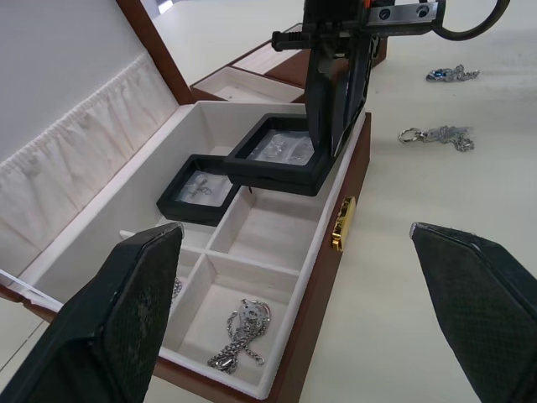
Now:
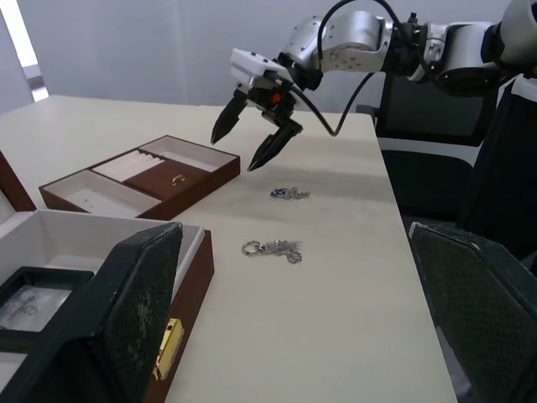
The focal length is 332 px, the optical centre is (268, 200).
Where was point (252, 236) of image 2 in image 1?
[411, 123]
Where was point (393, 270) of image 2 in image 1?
out of view
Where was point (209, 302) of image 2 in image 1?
[368, 189]
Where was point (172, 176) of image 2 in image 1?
hidden
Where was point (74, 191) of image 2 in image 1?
[219, 89]
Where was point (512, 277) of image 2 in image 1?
on the gripper
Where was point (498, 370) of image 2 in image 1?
on the gripper
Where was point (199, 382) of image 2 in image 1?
[367, 262]
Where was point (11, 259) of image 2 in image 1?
[183, 146]
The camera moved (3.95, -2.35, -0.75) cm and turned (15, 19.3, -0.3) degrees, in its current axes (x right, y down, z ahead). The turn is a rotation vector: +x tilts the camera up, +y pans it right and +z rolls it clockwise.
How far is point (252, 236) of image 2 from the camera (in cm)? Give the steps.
In image 1: (411, 123)
Lens distortion: small
Without the rotation = (411, 123) rotated by (-15, -19.3, 0.3) degrees = (289, 215)
Disparity in x = 289 − 252 = 37 px
Pixels from centre = 289 − 268 = 21 px
Depth = (focal length × move right − pixels from centre × move ahead) / disparity = (332 × 3.95 − 21 × (-0.75)) / 37 = (1311.4 − (-15.75)) / 37 = 1327.15 / 37 = 35.9 cm
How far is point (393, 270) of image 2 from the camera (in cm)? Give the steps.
In image 1: out of view, so can't triangulate
Estimated depth ≈ 32.0 cm
